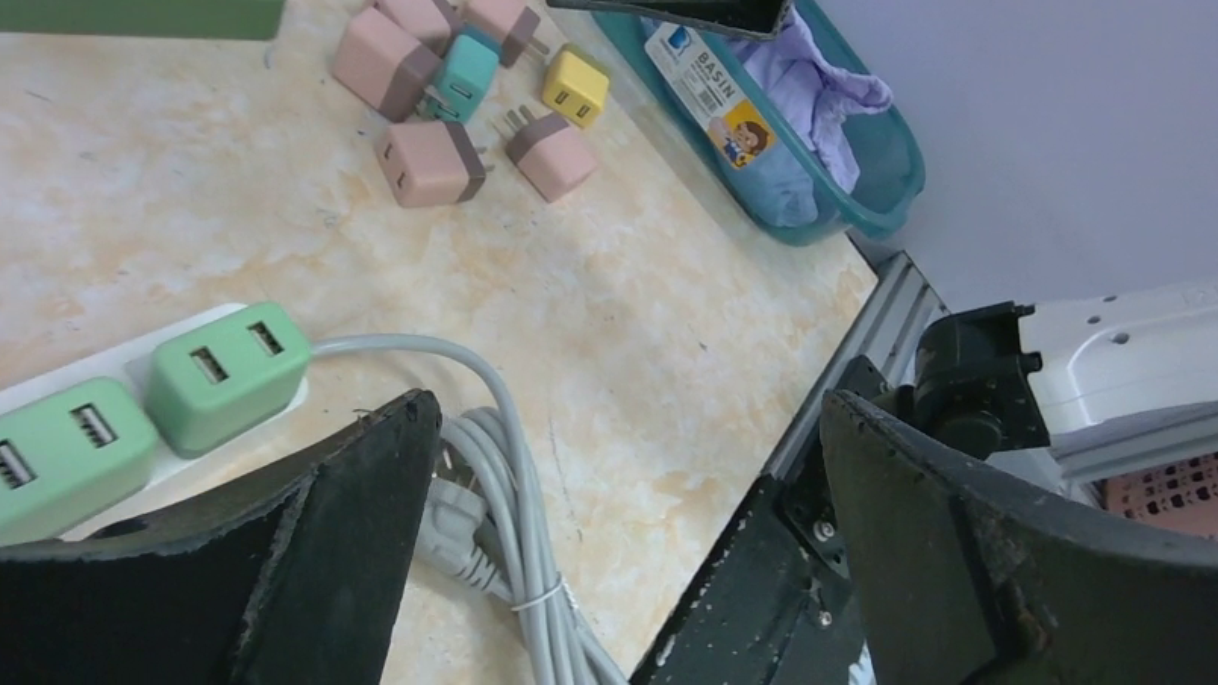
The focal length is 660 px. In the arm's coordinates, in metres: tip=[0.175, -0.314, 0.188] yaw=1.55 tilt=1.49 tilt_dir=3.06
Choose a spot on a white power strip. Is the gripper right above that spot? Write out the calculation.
White power strip: at (118, 362)
Spot straight below the gripper: (387, 567)
Gap right in the picture ~ -0.111 m
Gap up in the picture ~ 0.044 m
Picture right, in the arm's axes = (cos(yaw), sin(yaw)) = (cos(1.55), sin(1.55)) = (0.021, 1.000)
Picture up, in the arm's axes = (-sin(yaw), cos(yaw)) = (-1.000, 0.021)
Move = gap right * picture right + gap up * picture up = -0.111 * (0.021, 1.000) + 0.044 * (-1.000, 0.021) = (-0.046, -0.110) m
Target = tip + move = (0.175, -0.314) + (-0.046, -0.110) = (0.129, -0.424) m
Length of the move = sqrt((-0.046)**2 + (-0.110)**2) = 0.119 m
Lined up (within 0.02 m)? 0.119 >= 0.02, so no
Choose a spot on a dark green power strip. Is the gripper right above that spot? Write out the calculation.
Dark green power strip: at (114, 2)
Spot straight below the gripper: (387, 567)
Gap right in the picture ~ -0.173 m
Gap up in the picture ~ 0.206 m
Picture right, in the arm's axes = (cos(yaw), sin(yaw)) = (cos(1.55), sin(1.55)) = (0.021, 1.000)
Picture up, in the arm's axes = (-sin(yaw), cos(yaw)) = (-1.000, 0.021)
Move = gap right * picture right + gap up * picture up = -0.173 * (0.021, 1.000) + 0.206 * (-1.000, 0.021) = (-0.210, -0.169) m
Target = tip + move = (0.175, -0.314) + (-0.210, -0.169) = (-0.035, -0.483) m
Length of the move = sqrt((-0.210)**2 + (-0.169)**2) = 0.270 m
Lined up (within 0.02 m)? 0.270 >= 0.02, so no
